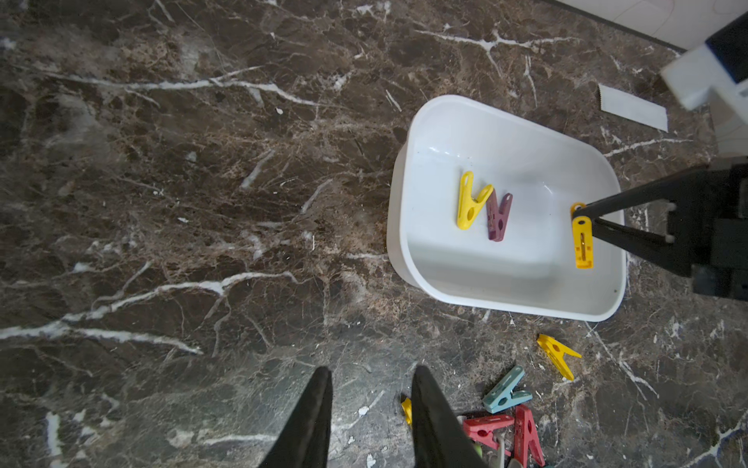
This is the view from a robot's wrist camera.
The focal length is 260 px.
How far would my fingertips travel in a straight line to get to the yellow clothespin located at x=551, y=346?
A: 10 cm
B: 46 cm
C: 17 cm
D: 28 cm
D
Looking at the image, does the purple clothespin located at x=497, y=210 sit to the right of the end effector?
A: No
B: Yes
B
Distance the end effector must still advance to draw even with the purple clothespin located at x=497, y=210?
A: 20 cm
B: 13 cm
A
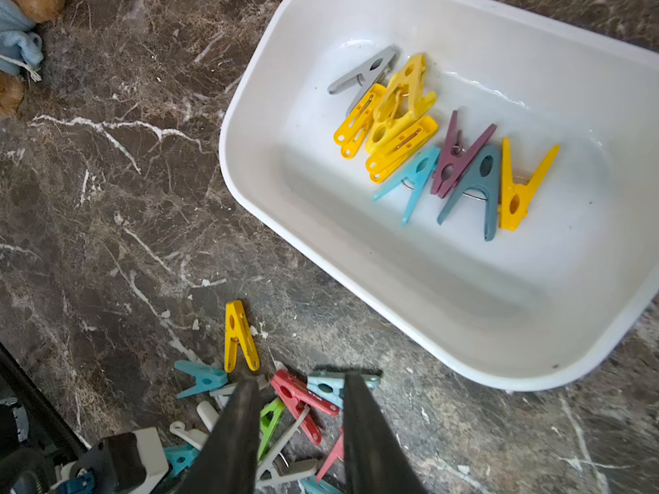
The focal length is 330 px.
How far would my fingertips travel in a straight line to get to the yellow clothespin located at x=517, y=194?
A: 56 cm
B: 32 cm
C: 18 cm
C
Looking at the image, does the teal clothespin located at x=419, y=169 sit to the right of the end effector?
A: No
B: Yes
B
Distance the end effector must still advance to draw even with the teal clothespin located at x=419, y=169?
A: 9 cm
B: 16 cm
B
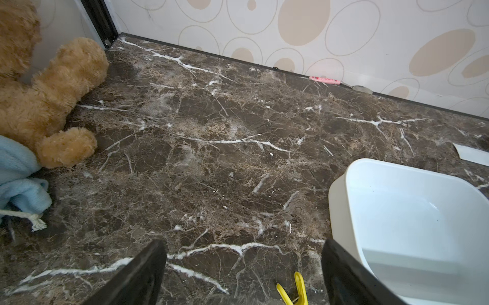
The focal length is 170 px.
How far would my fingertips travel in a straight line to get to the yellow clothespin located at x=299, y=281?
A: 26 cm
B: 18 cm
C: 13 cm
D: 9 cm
B
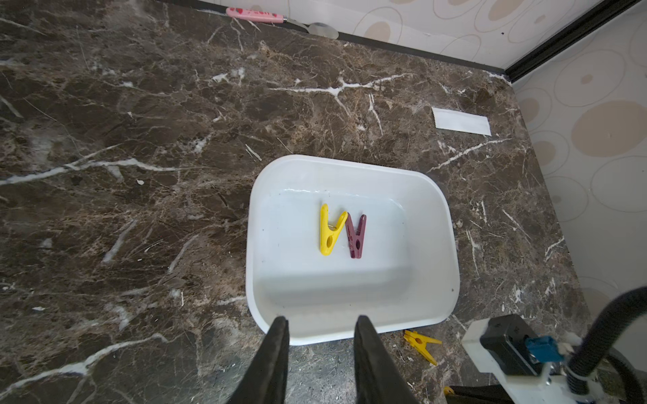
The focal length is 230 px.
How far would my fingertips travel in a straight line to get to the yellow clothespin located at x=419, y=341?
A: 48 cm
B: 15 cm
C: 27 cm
C
